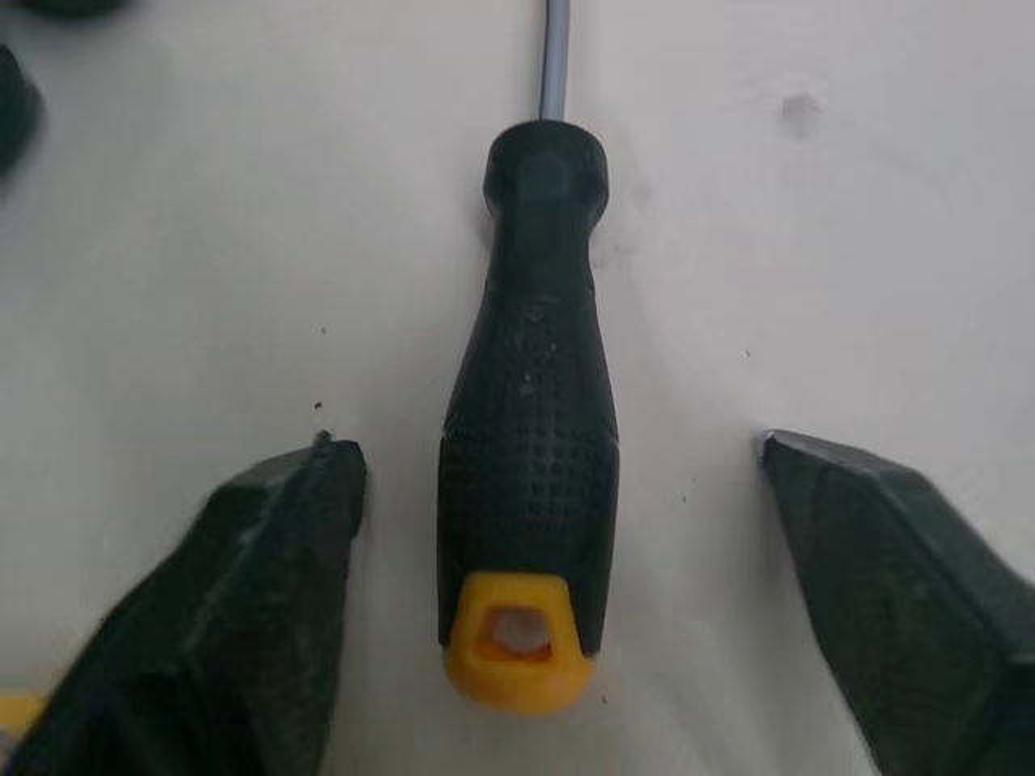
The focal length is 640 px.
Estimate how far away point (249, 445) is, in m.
0.103
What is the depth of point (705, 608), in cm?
9.2
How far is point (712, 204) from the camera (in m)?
0.112
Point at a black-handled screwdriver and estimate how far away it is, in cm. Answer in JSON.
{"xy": [529, 437], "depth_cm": 8.0}
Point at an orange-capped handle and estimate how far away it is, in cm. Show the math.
Position in the image: (544, 679)
Opposite edges: (516, 711), (523, 574)
Apparent size = sqrt((523 - 516)^2 + (711 - 574)^2) = 137 px
Actual size: about 1.6 cm
Depth = focal length * actual size / apparent size = 640 * 1.6 / 137 = 7.5 cm
